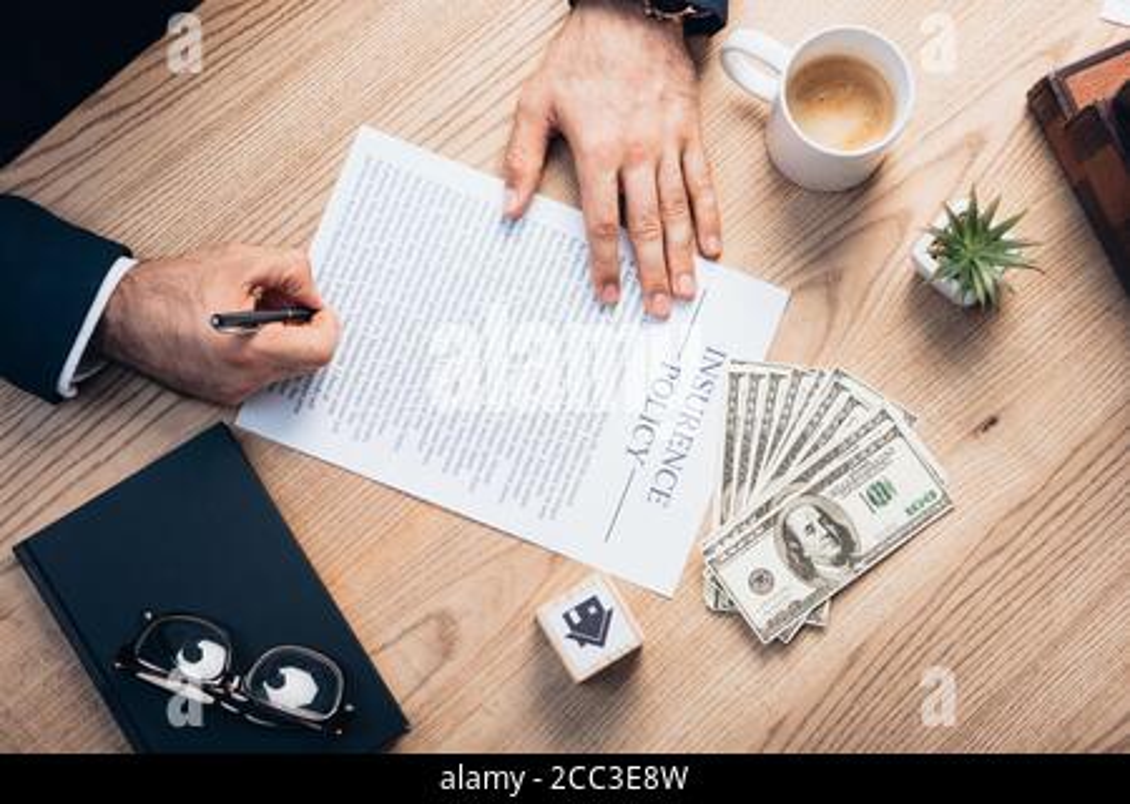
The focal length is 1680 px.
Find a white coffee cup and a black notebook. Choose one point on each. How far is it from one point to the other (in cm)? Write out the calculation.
White coffee cup: pixel (782, 121), depth ≈ 103.3 cm
Black notebook: pixel (202, 576), depth ≈ 104.6 cm
Difference in the image plane ≈ 45.6 cm
Depth difference = 104.6 − 103.3 = 1.3 cm
Straight-line distance = √(difference in the image plane² + depth difference²) = √(45.6² + 1.3²) = 45.6 cm
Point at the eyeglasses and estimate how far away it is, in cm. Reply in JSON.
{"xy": [247, 694], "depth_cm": 102.1}
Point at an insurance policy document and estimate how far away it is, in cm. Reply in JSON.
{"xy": [516, 365], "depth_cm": 107.0}
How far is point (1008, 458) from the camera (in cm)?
107.3
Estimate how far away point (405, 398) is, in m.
1.07
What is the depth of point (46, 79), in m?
1.05
